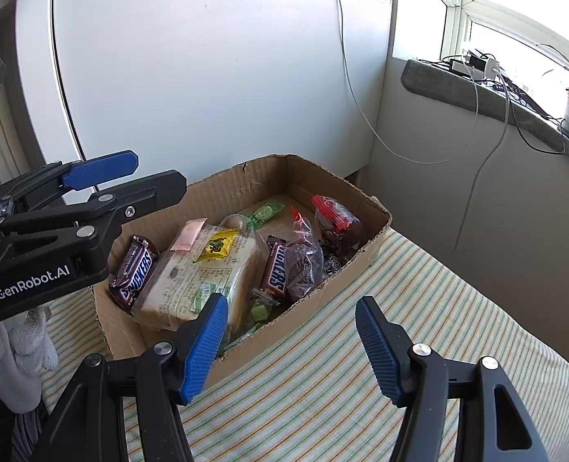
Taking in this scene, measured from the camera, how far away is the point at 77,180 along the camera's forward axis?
0.12 metres

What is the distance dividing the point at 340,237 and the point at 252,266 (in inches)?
3.26

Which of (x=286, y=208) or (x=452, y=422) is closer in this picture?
(x=452, y=422)

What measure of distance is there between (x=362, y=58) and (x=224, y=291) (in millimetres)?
497

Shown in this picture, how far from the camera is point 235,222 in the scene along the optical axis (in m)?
0.28

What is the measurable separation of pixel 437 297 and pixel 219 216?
0.857ft

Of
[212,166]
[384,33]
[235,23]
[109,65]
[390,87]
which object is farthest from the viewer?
[390,87]

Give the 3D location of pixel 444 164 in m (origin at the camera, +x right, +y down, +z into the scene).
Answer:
(0.365, -0.154, 0.479)

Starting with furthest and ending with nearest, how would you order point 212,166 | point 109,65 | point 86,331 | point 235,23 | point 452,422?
point 212,166
point 235,23
point 86,331
point 109,65
point 452,422

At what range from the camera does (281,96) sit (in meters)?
0.34

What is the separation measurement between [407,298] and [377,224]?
8.1cm

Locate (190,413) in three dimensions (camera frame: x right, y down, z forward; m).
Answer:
(-0.073, 0.140, 0.147)

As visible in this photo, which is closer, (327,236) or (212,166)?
(327,236)

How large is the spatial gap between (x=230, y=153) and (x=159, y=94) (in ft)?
0.46

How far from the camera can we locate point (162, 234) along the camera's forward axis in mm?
250

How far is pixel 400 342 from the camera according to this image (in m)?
0.07

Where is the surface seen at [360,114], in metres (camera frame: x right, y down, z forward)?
(0.169, -0.262, 0.507)

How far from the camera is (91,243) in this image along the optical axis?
0.06 meters

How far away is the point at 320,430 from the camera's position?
5.62 inches

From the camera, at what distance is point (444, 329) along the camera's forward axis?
19.6 cm

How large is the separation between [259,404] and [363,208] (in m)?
0.20

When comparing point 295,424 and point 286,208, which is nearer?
point 295,424

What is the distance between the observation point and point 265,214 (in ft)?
0.96
